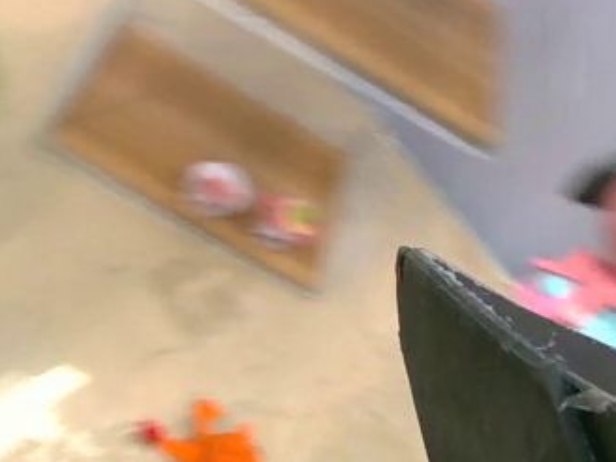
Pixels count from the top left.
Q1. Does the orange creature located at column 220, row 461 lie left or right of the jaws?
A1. Pretty sure it's right.

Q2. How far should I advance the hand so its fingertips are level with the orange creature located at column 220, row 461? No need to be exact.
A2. 10 cm forward.

